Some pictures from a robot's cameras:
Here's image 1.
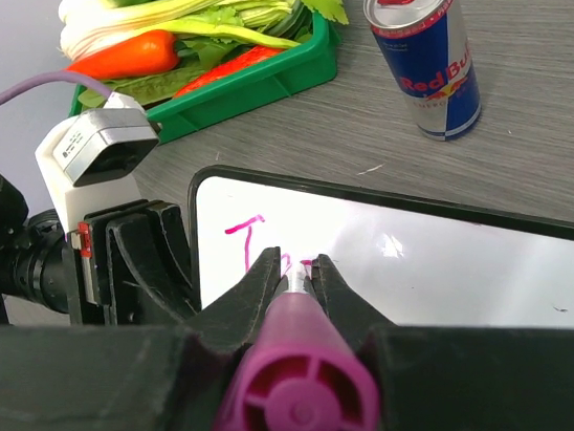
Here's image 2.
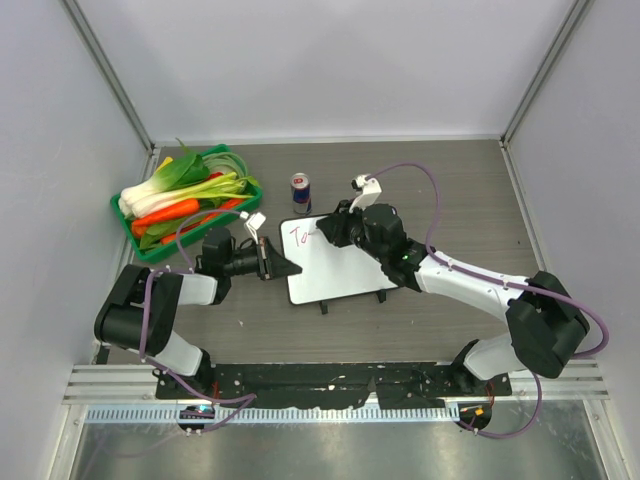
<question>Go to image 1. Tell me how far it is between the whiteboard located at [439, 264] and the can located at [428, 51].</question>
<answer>Approximately 13.5 cm</answer>
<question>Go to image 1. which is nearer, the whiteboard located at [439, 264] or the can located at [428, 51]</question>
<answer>The whiteboard</answer>
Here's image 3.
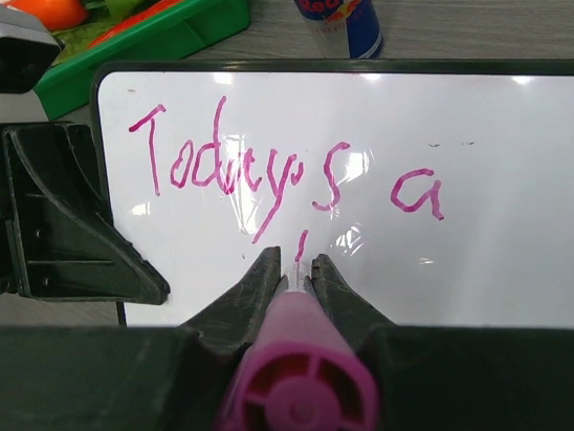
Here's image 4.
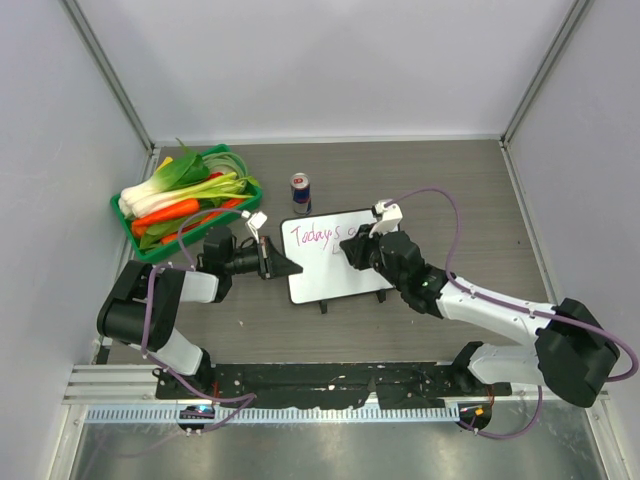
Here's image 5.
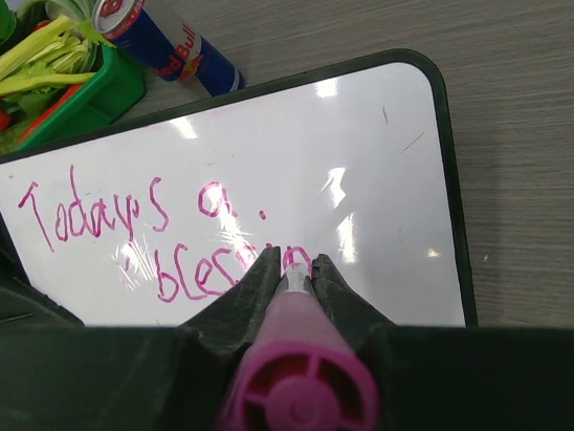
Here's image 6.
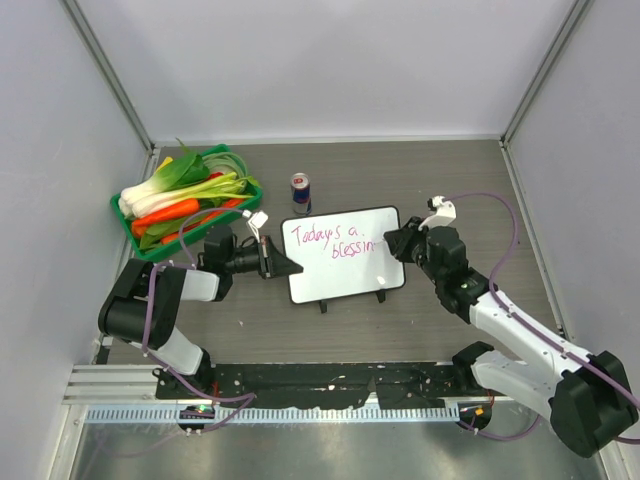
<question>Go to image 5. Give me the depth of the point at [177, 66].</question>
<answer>Approximately 34.4 cm</answer>
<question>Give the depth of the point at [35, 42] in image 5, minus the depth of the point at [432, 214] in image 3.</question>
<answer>30.3 cm</answer>
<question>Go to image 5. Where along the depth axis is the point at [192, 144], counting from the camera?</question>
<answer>Approximately 22.0 cm</answer>
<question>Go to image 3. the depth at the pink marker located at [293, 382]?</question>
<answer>Approximately 5.0 cm</answer>
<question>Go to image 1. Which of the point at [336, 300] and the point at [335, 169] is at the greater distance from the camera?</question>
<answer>The point at [335, 169]</answer>
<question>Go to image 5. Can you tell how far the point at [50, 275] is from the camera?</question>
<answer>Approximately 28.9 cm</answer>
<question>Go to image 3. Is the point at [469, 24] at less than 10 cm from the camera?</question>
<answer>No</answer>
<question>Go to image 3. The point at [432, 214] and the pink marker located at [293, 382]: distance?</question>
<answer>Approximately 13.5 cm</answer>
